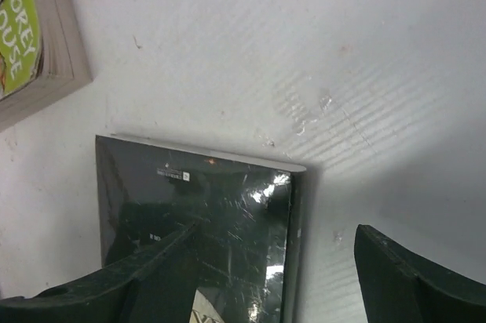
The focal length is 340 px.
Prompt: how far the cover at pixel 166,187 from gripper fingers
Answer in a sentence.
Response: The separation between the fingertips and the cover at pixel 166,187 measures 86 mm.

